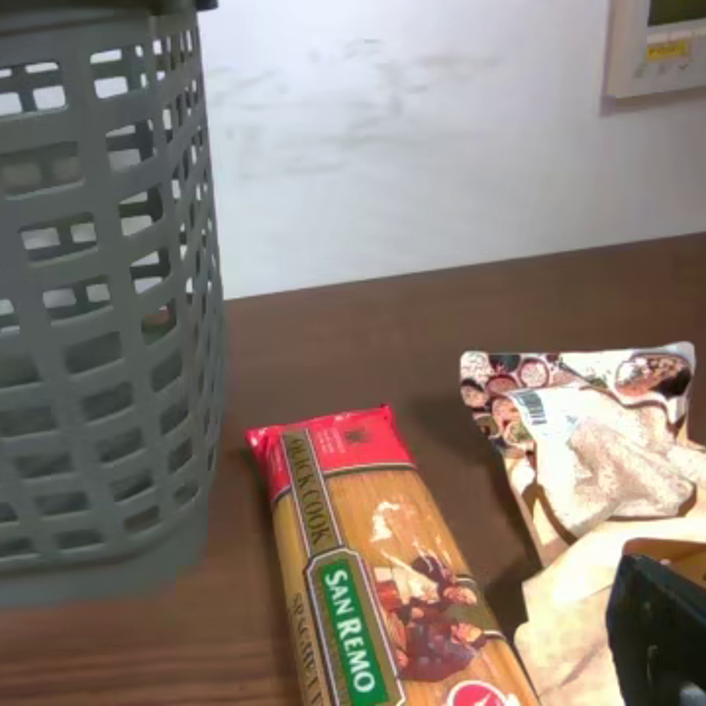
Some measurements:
distance, fingertips to the spaghetti packet located at (401, 644) = 0.167 m
